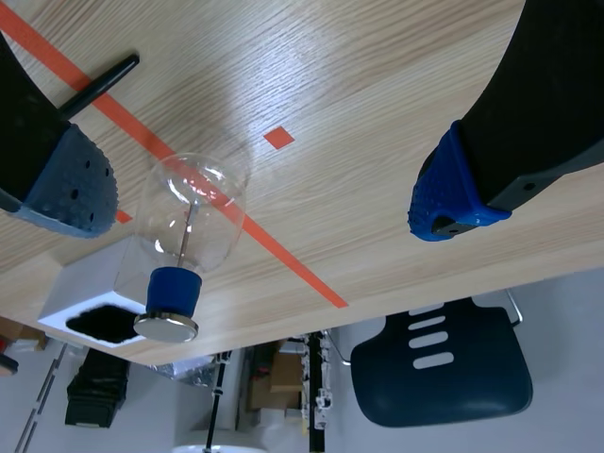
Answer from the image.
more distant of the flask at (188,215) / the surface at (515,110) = flask at (188,215)
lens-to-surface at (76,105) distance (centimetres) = 28.6
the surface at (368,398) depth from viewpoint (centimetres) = 99.8
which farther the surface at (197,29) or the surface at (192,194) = surface at (192,194)
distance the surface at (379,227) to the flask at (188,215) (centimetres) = 21.9
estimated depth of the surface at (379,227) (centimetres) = 42.2
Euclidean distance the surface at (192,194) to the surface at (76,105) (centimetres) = 11.1
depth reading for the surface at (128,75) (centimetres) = 28.1
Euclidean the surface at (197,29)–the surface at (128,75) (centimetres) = 7.0
